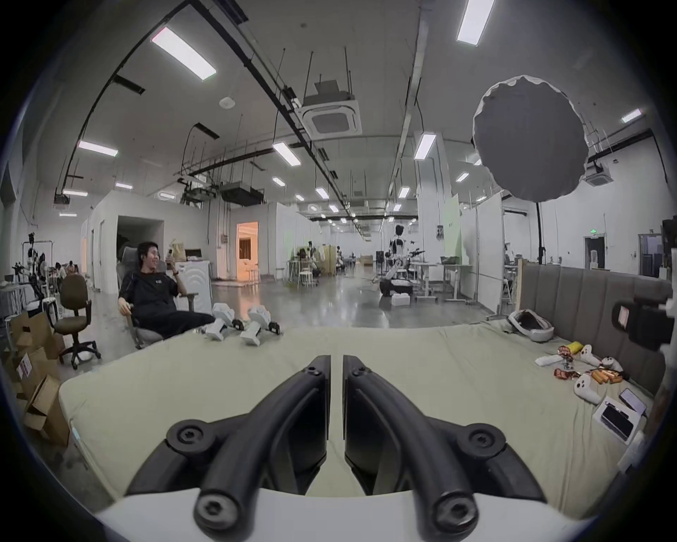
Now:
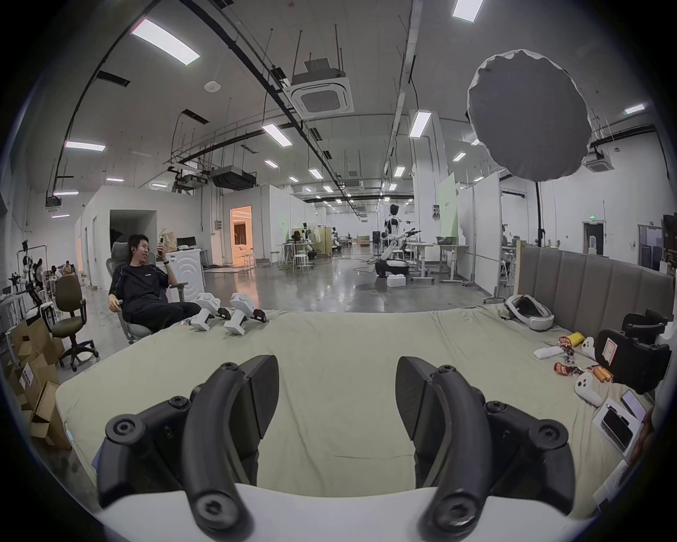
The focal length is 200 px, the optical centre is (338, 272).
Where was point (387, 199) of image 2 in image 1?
[391, 219]
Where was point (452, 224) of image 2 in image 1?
[456, 244]
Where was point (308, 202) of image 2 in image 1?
[313, 220]
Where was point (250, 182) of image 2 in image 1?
[258, 199]
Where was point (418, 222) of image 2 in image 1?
[422, 242]
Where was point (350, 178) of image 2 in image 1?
[355, 198]
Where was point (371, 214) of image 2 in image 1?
[375, 233]
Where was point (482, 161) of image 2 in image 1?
[484, 180]
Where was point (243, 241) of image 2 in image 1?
[248, 256]
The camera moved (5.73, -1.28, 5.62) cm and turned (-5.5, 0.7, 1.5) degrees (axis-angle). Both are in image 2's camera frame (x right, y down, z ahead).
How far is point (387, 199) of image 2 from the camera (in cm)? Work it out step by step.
Match in image 1: (391, 219)
Lens distortion: small
With the camera's turn undone = (391, 219) rotated by (5.5, -0.7, -1.5) degrees = (388, 197)
Shift in y = 197 - 199 = -2 px, too small to triangulate
Estimated depth: about 699.2 cm
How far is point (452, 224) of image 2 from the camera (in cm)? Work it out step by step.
Match in image 1: (456, 244)
Lens distortion: too large to triangulate
Estimated depth: about 341.3 cm
